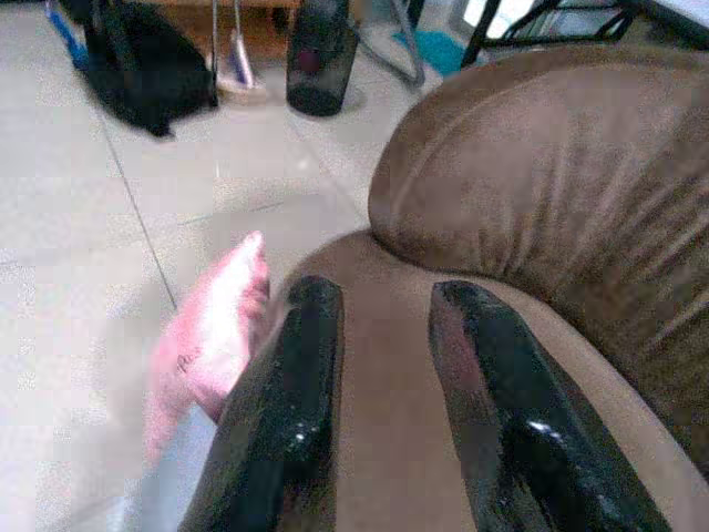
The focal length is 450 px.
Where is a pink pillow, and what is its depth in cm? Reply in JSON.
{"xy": [209, 338], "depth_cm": 56.3}
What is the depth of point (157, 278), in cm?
99.2
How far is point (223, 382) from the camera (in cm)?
52.5
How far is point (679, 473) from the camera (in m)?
0.55
